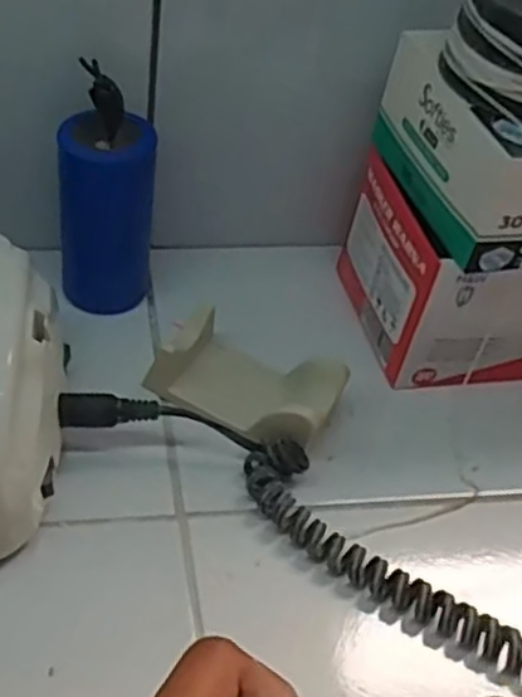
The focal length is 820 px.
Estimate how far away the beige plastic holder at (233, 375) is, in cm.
40.9
